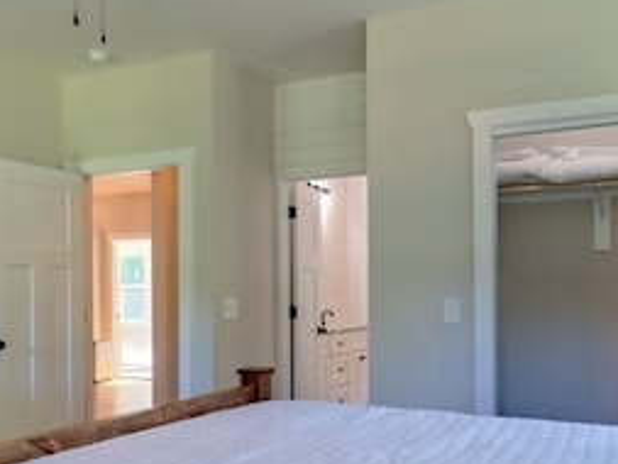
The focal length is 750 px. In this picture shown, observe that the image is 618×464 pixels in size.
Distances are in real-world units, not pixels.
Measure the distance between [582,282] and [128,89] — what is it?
308 cm

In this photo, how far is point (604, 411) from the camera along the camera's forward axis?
469 cm

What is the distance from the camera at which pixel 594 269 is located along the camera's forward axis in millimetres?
4737

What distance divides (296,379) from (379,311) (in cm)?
141

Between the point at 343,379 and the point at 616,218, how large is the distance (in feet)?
7.24

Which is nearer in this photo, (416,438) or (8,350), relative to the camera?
(416,438)

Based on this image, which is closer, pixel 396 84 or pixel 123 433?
pixel 123 433

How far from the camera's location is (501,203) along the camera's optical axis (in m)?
4.97

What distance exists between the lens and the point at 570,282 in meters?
4.80

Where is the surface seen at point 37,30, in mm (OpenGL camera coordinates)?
(-1449, 1062, -4018)

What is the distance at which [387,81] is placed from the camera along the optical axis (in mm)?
3934

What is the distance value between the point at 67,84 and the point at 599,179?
334 cm

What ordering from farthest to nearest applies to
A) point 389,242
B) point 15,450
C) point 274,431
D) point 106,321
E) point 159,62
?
point 106,321
point 159,62
point 389,242
point 274,431
point 15,450

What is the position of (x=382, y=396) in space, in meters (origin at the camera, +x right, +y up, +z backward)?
(0.37, -0.84, -3.77)

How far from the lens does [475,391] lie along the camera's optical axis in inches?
141

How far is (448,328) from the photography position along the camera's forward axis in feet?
12.1

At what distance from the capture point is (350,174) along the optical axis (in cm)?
482

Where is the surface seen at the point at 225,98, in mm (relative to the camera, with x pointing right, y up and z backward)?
(-507, 787, -4564)

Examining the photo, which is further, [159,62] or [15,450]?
[159,62]

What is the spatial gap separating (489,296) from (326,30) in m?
1.65

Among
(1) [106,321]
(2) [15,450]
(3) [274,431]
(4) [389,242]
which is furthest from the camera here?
(1) [106,321]

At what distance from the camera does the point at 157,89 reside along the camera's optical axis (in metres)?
4.61

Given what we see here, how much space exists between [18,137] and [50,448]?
3.14 meters
